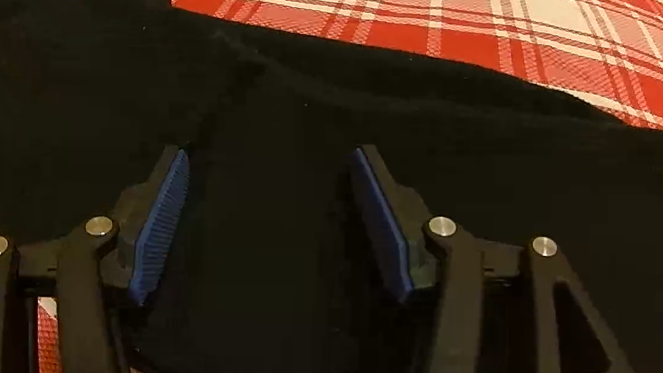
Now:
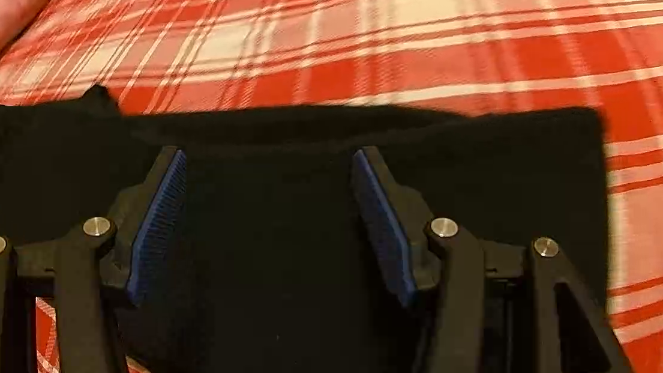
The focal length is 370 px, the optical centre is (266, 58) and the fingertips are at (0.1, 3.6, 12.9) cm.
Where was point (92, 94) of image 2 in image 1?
out of view
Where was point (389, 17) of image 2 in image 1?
[524, 10]
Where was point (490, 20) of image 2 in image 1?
[617, 48]
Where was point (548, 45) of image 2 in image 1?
out of view
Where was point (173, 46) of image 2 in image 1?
out of view
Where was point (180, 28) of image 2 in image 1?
out of view
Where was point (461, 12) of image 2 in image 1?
[592, 31]
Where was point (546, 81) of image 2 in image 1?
out of view
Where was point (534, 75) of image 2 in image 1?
[657, 111]
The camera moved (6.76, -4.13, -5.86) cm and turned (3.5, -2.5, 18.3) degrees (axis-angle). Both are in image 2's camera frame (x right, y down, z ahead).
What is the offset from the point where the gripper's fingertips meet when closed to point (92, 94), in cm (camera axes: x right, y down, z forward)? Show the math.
In image 1: out of view, so can't triangulate
Estimated depth ≈ 29.6 cm
Right of the camera ≈ -15.2 cm
Down from the camera ≈ 3.2 cm
From the fingertips = (right, down, depth) - fingertips = (-15.2, 3.2, 29.6) - (0.1, 3.6, 12.9) = (-15.3, -0.4, 16.7) cm
Between the fingers? no
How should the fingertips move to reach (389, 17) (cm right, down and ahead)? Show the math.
In image 1: (524, 10)
Lens distortion: too large to triangulate
Estimated depth ≈ 24.3 cm
Right of the camera ≈ 8.5 cm
Down from the camera ≈ -2.8 cm
From the fingertips = (right, down, depth) - fingertips = (8.5, -2.8, 24.3) - (0.1, 3.6, 12.9) = (8.4, -6.4, 11.4) cm
Between the fingers? no
